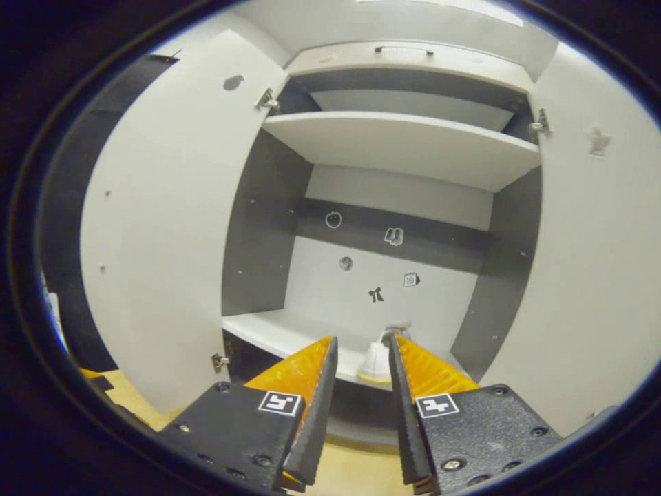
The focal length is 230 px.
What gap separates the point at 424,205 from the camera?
49.5cm

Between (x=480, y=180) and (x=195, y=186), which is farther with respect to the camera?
(x=480, y=180)

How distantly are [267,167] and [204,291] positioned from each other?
0.298 m

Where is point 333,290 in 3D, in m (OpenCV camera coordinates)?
(0.007, 0.128, 0.581)

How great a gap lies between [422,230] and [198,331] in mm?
540

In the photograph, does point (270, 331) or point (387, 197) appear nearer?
point (270, 331)

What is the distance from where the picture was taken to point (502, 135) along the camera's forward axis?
0.208 metres

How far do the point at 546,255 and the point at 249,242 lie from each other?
0.492 meters

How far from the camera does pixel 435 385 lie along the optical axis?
0.073m

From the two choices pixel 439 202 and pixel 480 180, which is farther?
pixel 439 202

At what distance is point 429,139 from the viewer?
29.8cm

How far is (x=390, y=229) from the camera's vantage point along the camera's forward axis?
1.726 ft

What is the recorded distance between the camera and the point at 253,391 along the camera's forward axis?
2.71 inches

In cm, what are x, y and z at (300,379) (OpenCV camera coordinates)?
(-1.8, 7.3, 9.0)

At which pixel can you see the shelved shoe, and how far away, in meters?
(376,359), 0.264 meters

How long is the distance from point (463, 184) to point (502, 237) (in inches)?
7.82

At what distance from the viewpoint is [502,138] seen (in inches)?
8.18

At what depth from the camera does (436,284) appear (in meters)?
0.479
